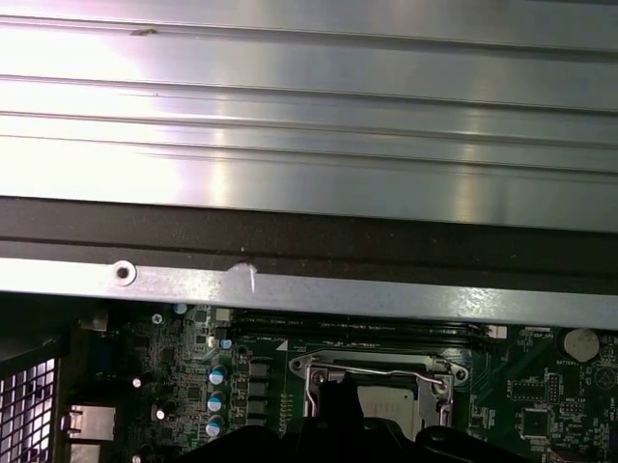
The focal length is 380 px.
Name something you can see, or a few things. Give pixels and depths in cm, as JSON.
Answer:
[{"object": "table", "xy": [309, 116], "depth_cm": 25.6}]

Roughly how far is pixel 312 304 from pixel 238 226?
0.02 m

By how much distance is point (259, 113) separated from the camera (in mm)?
257

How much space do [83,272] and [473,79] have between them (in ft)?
0.86

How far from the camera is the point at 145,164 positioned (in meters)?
0.26

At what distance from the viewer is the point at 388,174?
26.0 cm

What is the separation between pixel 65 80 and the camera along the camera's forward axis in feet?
0.84

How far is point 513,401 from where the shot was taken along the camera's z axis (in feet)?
0.72

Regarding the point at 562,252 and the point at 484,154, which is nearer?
the point at 562,252

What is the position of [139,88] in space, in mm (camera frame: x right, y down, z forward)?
(-114, -101, 258)

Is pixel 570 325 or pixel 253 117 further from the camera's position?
pixel 253 117

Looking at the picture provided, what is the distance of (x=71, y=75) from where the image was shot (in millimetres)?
257

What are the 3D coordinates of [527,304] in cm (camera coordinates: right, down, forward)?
(4.2, 1.3, 7.3)

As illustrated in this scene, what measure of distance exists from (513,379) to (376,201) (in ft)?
0.45

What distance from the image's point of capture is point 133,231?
2.86 inches

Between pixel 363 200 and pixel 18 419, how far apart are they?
0.22 meters

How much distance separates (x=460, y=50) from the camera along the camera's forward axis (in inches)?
9.94

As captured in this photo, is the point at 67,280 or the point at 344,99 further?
the point at 344,99
